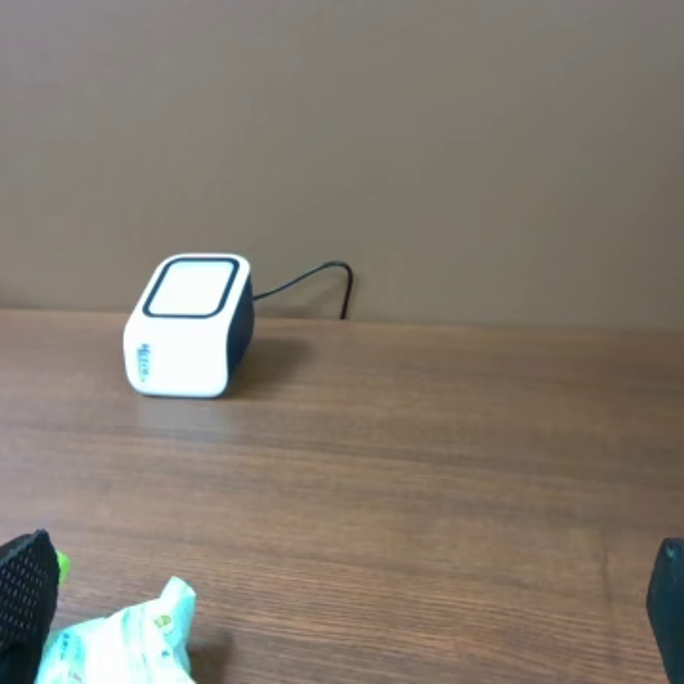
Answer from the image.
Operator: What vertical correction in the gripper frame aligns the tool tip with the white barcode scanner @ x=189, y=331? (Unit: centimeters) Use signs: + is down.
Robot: 12.7
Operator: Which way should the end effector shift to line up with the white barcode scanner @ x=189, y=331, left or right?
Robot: left
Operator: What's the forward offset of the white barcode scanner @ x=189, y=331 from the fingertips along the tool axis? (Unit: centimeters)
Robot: 37.8
